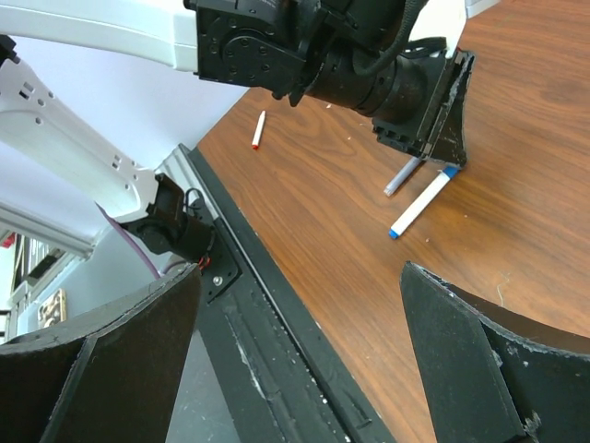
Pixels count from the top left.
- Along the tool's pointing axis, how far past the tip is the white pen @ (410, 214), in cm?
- Approx. 19.1 centimeters.
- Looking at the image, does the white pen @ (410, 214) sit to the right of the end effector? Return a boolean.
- True
